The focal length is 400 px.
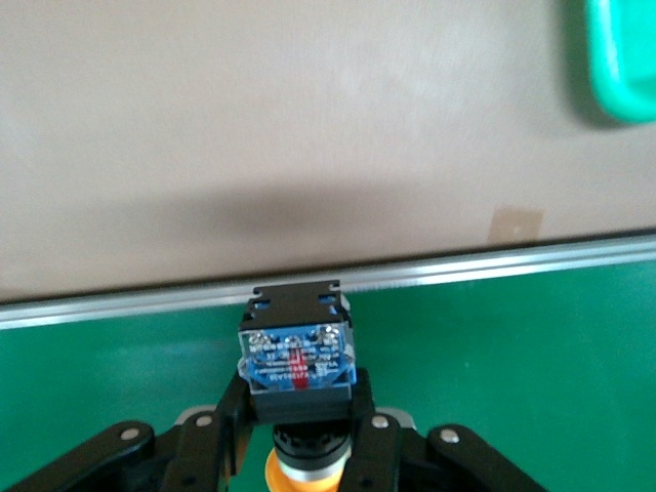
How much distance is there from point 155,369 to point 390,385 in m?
0.15

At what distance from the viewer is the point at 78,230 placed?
0.25 meters

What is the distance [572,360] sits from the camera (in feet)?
0.78

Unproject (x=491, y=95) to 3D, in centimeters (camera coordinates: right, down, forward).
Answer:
(8.8, -8.4, 21.7)

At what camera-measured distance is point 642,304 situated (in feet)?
0.76

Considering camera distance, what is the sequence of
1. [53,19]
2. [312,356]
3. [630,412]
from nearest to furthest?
[312,356], [53,19], [630,412]

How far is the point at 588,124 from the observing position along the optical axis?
0.715 feet

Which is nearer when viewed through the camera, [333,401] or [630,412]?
[333,401]

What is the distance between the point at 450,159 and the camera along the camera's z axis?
0.744 feet

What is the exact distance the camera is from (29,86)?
0.23 metres

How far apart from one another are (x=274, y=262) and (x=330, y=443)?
129 mm

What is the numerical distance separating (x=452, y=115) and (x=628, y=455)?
236 millimetres

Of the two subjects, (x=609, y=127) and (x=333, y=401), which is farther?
(x=609, y=127)

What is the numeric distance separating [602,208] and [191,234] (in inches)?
9.67

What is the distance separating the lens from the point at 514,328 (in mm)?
238

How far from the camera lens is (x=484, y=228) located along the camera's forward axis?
0.24 meters

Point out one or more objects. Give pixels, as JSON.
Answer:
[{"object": "yellow-orange button", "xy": [301, 485]}]

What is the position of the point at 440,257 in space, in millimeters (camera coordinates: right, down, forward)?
(67, 6, 241)
